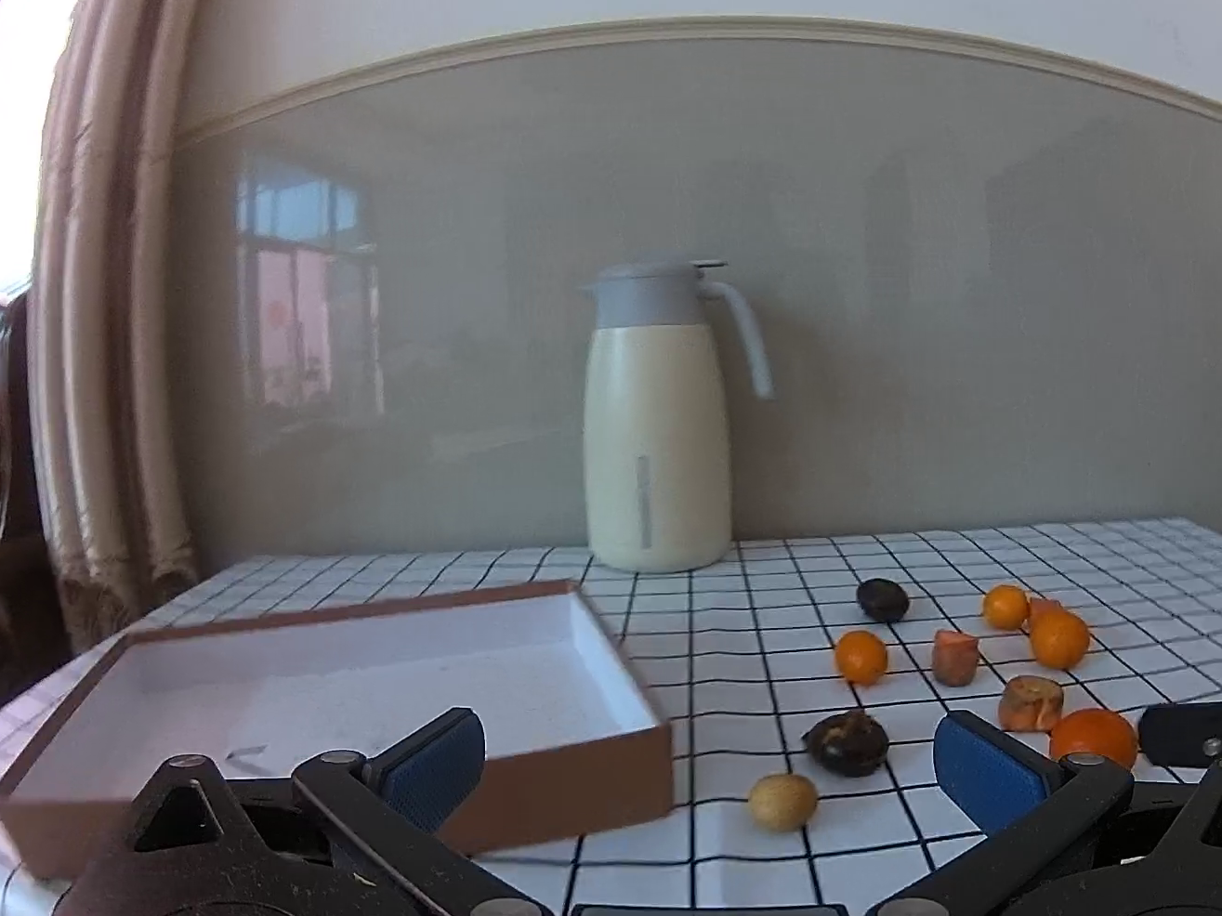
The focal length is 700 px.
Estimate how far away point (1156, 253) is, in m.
0.66
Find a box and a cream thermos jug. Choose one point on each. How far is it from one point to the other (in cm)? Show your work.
Box: pixel (264, 693), depth ≈ 37.4 cm
Cream thermos jug: pixel (656, 454), depth ≈ 58.1 cm
Gap in the image plane ≈ 29.6 cm
Depth gap = 58.1 - 37.4 = 20.7 cm
Total distance = √(gap in the image plane² + depth gap²) = √(29.6² + 20.7²) = 36.1 cm
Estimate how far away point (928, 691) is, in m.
0.39
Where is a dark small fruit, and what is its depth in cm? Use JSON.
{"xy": [847, 743], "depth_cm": 30.8}
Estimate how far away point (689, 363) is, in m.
0.58
